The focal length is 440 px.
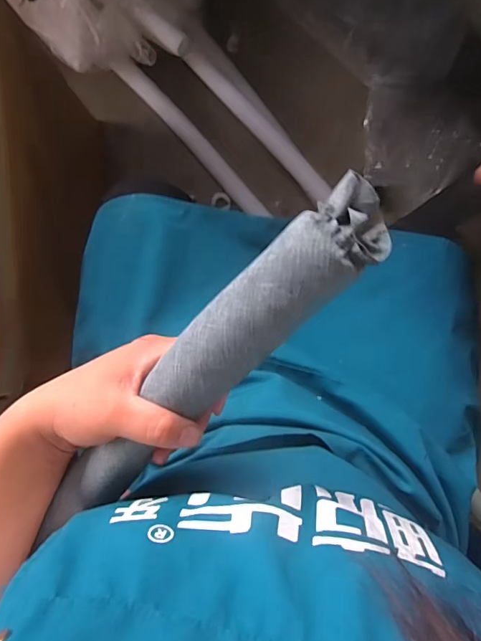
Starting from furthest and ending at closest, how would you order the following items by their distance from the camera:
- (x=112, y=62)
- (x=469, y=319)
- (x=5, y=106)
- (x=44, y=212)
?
(x=112, y=62) → (x=44, y=212) → (x=5, y=106) → (x=469, y=319)

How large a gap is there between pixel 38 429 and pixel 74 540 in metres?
0.071

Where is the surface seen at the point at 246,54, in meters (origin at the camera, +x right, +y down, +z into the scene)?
(0.016, -0.646, 1.079)

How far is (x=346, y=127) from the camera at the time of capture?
3.396ft

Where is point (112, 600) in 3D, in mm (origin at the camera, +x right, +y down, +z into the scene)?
(-57, 125, 198)

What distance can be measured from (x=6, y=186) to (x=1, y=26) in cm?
22.9

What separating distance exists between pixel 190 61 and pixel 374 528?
1024mm

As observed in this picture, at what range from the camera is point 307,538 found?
0.234 meters

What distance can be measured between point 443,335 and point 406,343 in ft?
0.130

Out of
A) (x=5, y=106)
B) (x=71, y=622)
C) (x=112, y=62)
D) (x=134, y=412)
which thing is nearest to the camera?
(x=71, y=622)

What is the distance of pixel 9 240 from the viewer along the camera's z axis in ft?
1.891

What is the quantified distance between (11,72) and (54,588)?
0.658 meters

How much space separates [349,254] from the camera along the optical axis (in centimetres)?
20.2

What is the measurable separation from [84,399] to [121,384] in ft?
0.076

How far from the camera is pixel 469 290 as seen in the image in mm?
507

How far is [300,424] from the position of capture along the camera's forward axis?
38.6 centimetres

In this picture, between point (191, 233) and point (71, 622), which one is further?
point (191, 233)

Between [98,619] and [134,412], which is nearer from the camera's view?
[98,619]

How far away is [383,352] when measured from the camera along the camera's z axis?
0.483 meters

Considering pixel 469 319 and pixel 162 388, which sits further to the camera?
pixel 469 319

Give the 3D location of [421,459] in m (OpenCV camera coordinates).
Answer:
(0.173, 0.133, 0.424)

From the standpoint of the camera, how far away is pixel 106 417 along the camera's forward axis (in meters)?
0.249

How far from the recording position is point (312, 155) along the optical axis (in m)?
1.089
